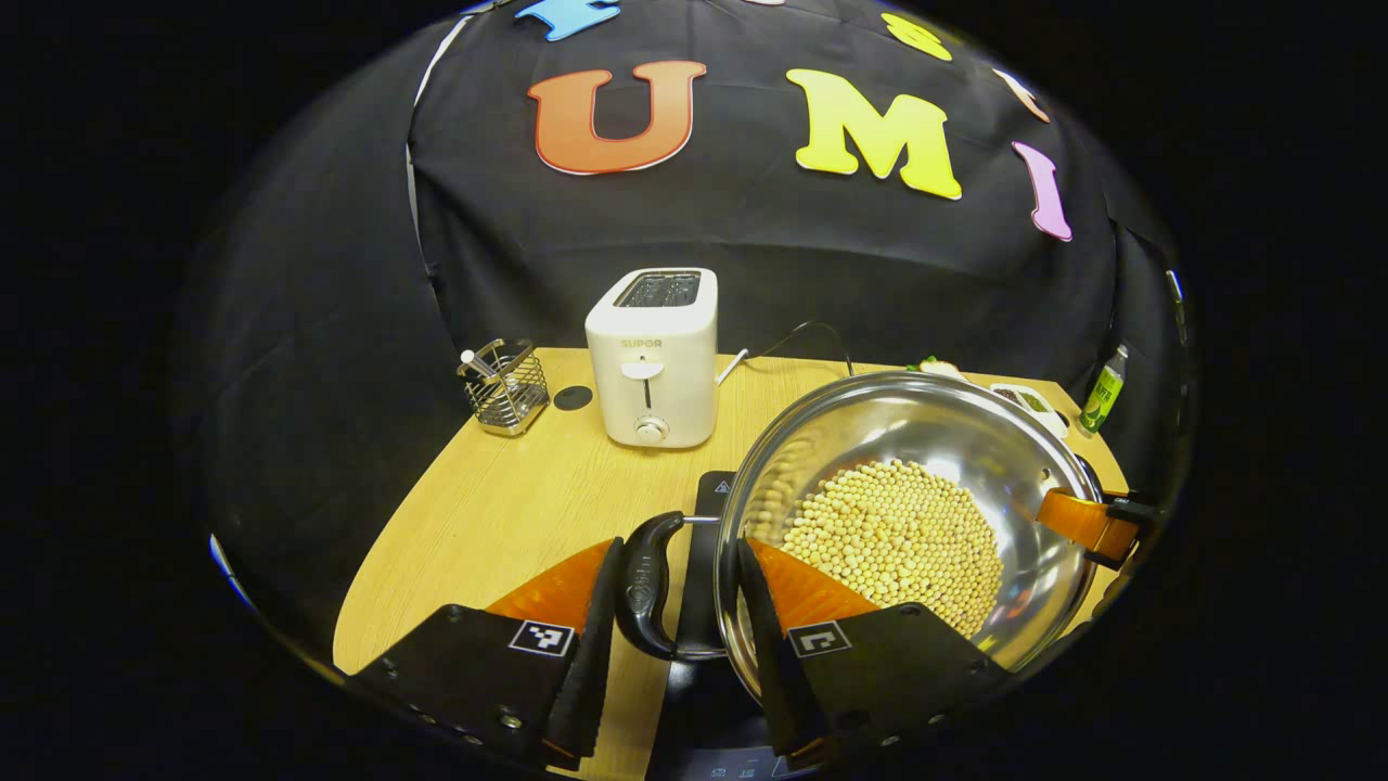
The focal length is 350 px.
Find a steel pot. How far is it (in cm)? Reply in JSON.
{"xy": [922, 434], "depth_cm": 21.6}
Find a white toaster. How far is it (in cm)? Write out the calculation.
Location: (653, 353)
Opposite edges: (590, 359), (715, 359)
Size in the image = 715 - 590 = 125 px
Real size ~ 11.3 cm
Distance = focal length * real size / size in the image = 350 * 11.3 / 125 = 31.6 cm
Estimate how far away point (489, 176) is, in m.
0.404
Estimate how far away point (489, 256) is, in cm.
50.3
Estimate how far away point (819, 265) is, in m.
0.509
